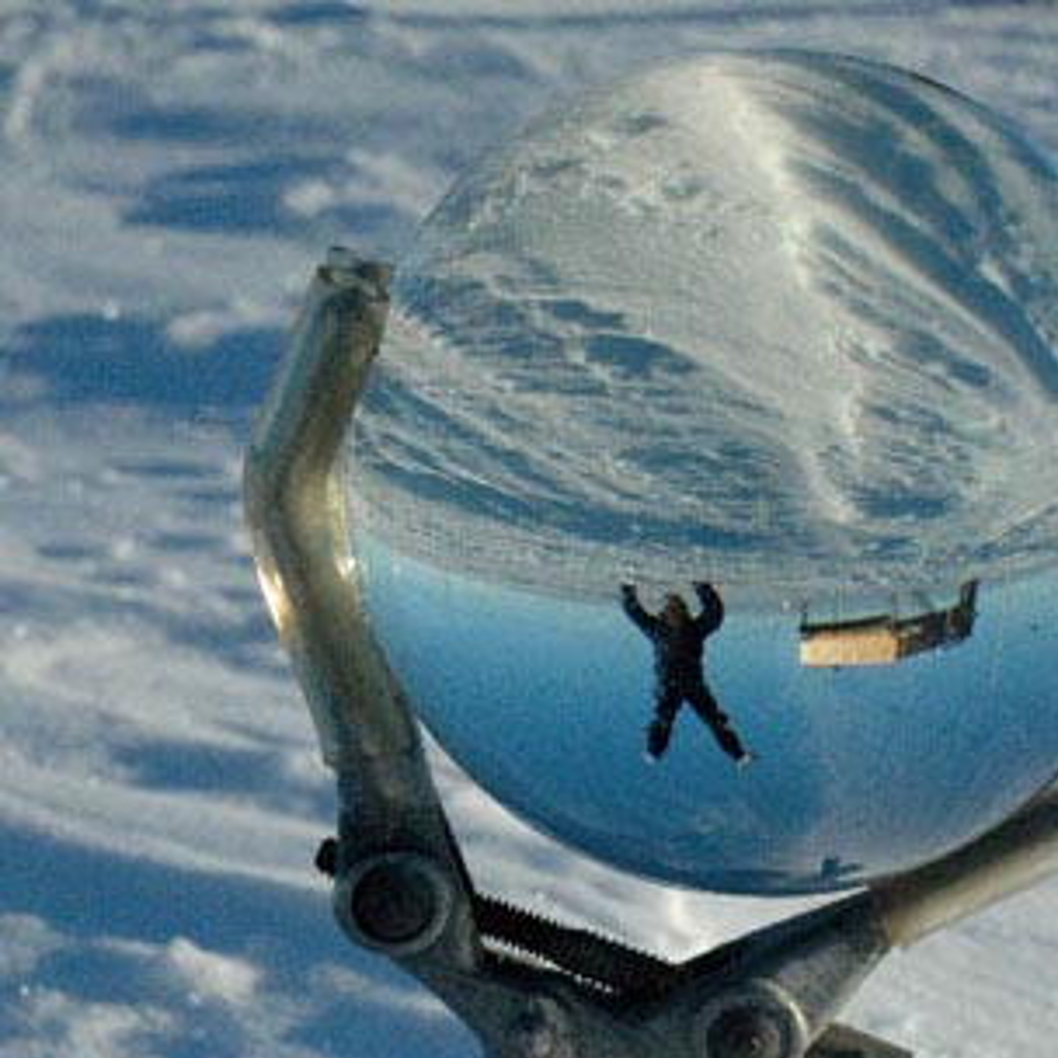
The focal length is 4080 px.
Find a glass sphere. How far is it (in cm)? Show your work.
Position in the image: (763, 471)
Edge pixels: (596, 854), (937, 88)
Span in the image = sqrt((937 - 596)^2 + (854 - 88)^2) = 838 px
Actual span: about 10.0 cm
Distance = focal length * actual span / span in the image = 4080 * 10.0 / 838 = 48.7 cm
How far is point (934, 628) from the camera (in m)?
0.484
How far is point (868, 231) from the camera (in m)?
0.484
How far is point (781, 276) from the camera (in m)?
0.481
